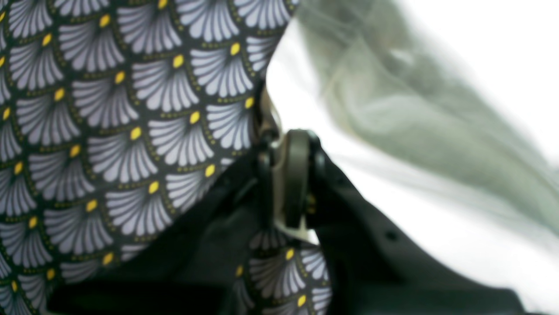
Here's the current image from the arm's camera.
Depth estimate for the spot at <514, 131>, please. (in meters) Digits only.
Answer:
0.126
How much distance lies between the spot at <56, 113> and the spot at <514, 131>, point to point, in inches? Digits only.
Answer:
9.2
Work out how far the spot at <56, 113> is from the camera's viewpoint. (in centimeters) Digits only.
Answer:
11.2
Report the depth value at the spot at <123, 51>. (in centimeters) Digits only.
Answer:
11.4
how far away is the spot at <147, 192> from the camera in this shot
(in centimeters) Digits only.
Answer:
11.8
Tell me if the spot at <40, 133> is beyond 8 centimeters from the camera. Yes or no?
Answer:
Yes
